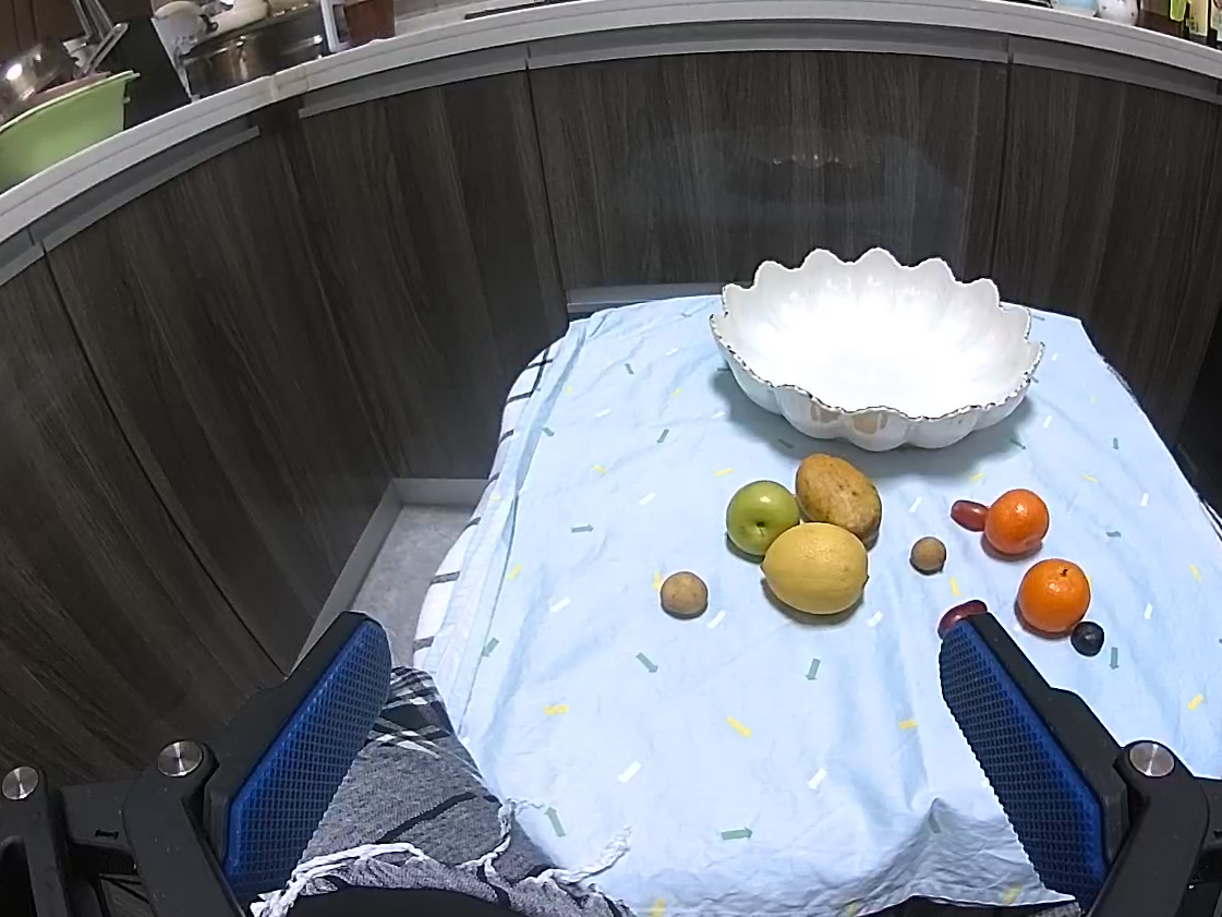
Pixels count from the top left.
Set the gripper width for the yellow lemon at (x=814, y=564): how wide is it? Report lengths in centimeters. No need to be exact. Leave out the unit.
6

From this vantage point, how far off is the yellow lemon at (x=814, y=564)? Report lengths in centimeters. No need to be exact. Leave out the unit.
36

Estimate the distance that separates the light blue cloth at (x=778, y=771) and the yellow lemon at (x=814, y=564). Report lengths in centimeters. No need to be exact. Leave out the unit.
12

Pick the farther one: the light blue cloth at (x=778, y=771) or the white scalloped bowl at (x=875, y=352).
white scalloped bowl

